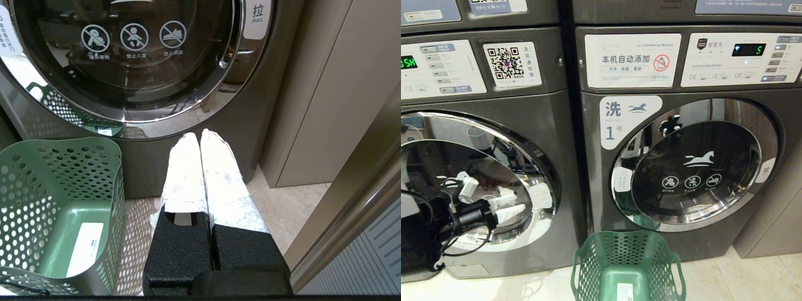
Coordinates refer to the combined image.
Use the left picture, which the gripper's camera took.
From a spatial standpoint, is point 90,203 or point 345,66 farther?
point 90,203

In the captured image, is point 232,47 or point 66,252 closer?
point 232,47

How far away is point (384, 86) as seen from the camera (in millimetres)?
634

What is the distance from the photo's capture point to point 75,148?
65.7 cm

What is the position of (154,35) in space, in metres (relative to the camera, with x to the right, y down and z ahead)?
(-0.084, -0.212, 0.495)

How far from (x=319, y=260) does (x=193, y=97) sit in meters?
0.39

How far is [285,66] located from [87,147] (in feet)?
1.71

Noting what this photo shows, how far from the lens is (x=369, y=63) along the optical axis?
0.58 metres

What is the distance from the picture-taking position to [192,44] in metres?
0.52

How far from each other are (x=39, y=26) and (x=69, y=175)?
40.7 cm

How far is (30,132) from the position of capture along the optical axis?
624 millimetres

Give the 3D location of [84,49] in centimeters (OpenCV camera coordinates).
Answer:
(-21.8, -19.0, 49.2)

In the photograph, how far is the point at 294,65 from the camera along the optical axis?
636 mm

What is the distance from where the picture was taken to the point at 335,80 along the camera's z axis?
60.5 cm

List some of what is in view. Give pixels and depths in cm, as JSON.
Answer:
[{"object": "beige cabinet panel", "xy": [326, 84], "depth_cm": 61.0}]

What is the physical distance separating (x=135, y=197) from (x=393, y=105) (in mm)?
719

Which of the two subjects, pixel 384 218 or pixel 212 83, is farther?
pixel 212 83

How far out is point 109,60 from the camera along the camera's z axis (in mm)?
514
